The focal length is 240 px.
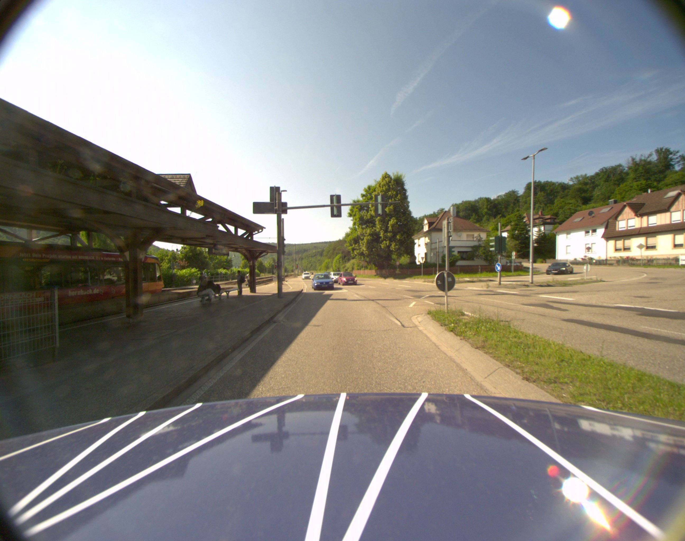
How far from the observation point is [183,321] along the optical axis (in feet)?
28.2

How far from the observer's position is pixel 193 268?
4256 centimetres

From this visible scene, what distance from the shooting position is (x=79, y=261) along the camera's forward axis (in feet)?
44.1

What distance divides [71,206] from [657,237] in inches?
2237

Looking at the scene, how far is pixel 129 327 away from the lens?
7827 millimetres

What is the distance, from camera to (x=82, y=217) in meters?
5.18

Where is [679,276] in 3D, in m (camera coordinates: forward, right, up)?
(18.35, 25.59, -0.28)

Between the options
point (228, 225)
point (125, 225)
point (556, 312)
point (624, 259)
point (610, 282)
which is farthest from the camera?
point (624, 259)

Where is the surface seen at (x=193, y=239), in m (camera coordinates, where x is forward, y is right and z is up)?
(9.52, -5.96, 1.34)

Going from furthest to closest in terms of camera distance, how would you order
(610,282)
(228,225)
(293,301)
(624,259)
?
(624,259), (610,282), (228,225), (293,301)

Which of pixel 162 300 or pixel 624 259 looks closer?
pixel 162 300

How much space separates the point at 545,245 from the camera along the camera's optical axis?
2381 inches

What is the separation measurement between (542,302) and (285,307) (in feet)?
35.7

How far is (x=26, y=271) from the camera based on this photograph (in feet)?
42.3

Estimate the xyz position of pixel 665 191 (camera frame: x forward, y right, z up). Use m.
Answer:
(35.54, 47.52, 12.00)

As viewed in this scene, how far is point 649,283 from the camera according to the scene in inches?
603

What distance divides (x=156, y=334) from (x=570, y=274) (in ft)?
119

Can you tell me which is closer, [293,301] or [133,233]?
[133,233]

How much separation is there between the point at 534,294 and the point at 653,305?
14.0 ft

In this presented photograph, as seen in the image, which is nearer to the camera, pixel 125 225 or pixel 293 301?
pixel 125 225

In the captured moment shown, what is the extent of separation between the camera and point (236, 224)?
1508 cm

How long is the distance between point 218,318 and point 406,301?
27.0 ft

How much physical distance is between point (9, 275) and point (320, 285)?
15.7 meters
